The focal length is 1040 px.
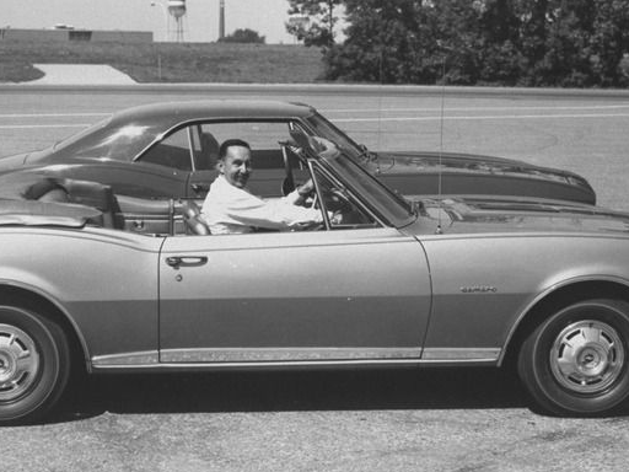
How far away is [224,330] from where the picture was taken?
179 inches

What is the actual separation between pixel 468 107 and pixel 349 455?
2086 cm

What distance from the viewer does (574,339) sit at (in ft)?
15.4

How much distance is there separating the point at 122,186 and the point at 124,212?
166 cm

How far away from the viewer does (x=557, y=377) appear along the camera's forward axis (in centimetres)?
473

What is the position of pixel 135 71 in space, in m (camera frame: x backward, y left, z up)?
(-41.13, 7.15, 6.56)

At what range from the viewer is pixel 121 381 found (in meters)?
5.32

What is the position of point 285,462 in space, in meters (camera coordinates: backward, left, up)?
(-4.26, 0.12, -0.93)

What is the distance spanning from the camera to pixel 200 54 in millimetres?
50962

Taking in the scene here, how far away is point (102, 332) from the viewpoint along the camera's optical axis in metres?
4.55

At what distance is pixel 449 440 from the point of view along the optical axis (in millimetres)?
4539

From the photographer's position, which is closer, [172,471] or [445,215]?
[172,471]

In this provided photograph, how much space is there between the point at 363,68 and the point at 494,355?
3515 centimetres

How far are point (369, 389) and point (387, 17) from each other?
114 feet

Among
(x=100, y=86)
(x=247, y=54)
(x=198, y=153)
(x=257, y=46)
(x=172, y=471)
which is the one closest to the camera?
(x=172, y=471)

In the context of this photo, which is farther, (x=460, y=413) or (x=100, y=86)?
(x=100, y=86)

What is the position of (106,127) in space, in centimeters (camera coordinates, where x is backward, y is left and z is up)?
(-767, 155, 81)

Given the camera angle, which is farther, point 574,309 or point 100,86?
point 100,86

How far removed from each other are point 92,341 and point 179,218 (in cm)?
123

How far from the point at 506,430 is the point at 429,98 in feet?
74.7

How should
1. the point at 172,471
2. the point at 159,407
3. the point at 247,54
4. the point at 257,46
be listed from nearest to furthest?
the point at 172,471 < the point at 159,407 < the point at 247,54 < the point at 257,46

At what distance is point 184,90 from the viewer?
29.5m

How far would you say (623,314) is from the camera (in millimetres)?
4686
